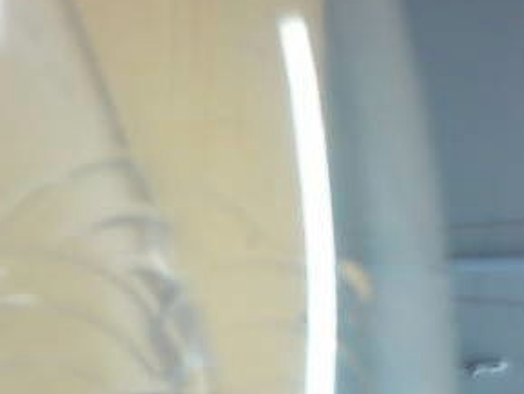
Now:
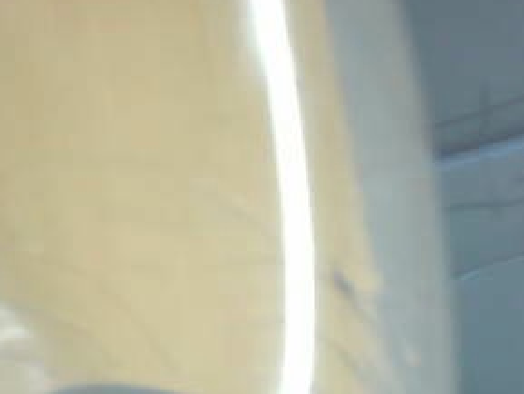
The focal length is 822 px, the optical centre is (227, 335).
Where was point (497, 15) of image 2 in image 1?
[460, 144]
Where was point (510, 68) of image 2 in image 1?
[462, 194]
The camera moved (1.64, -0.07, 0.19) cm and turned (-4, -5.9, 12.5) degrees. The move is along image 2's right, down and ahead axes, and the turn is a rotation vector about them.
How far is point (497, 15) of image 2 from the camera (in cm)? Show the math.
Match in image 1: (460, 144)
Lens distortion: small
Corrected for the turn = (460, 144) rotated by (4, 5.9, -12.5) degrees = (503, 17)
Shift in x = 503 − 497 = 6 px, too small to triangulate
Depth ≈ 157.2 cm
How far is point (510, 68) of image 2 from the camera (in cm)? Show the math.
Match in image 1: (462, 194)
Lens distortion: small
Corrected for the turn = (462, 194) rotated by (4, 5.9, -12.5) degrees = (516, 69)
Shift in x = 516 − 510 = 6 px, too small to triangulate
Depth ≈ 157.0 cm
